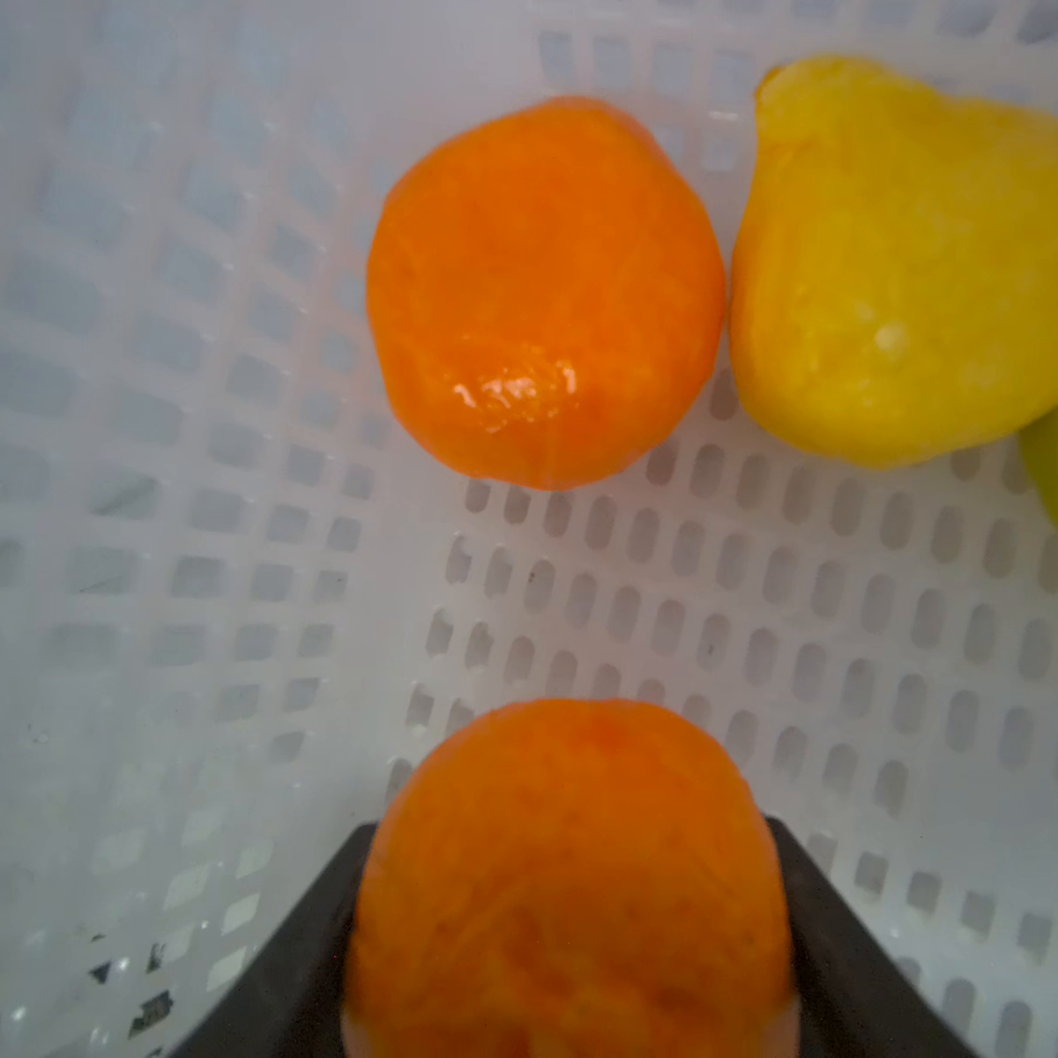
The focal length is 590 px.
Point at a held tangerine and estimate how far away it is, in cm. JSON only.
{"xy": [569, 897], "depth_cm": 6.5}
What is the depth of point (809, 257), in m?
0.080
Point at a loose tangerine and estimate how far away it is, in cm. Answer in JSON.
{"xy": [543, 294], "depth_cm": 8.5}
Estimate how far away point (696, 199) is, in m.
0.094
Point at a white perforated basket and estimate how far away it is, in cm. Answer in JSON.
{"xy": [1, 459], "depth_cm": 7.1}
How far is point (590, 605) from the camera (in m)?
0.127
